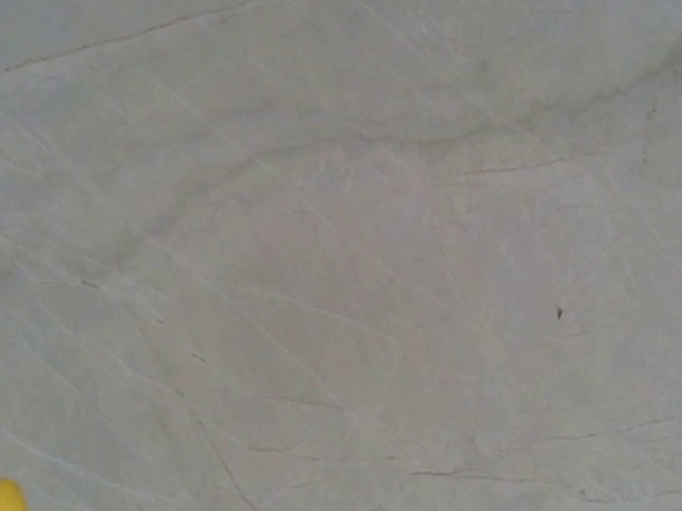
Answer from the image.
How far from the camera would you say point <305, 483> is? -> 20.4 centimetres
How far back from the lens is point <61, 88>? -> 18.9 centimetres
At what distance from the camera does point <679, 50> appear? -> 20.2 centimetres
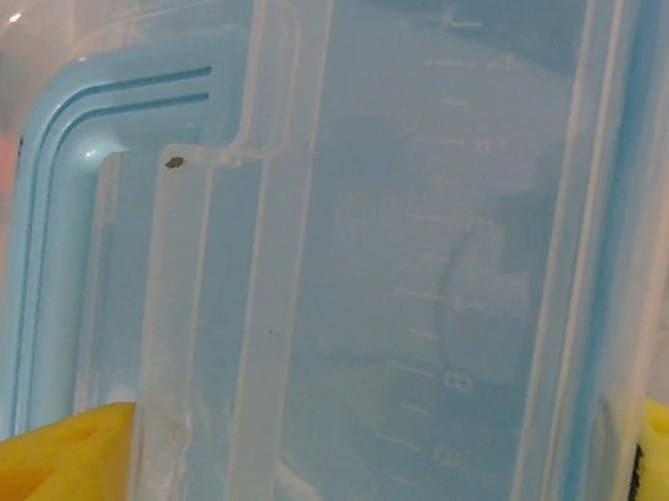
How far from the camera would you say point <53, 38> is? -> 27.5 centimetres
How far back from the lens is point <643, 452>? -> 7.7 centimetres
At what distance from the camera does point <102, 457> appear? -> 8.2 centimetres
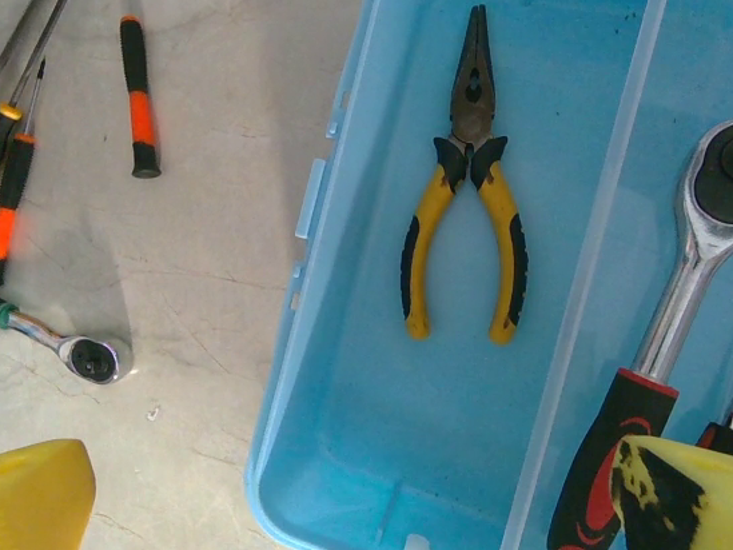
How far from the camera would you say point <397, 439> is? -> 26.4 centimetres
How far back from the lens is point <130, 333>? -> 30.0 centimetres
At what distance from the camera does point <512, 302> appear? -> 24.1 centimetres
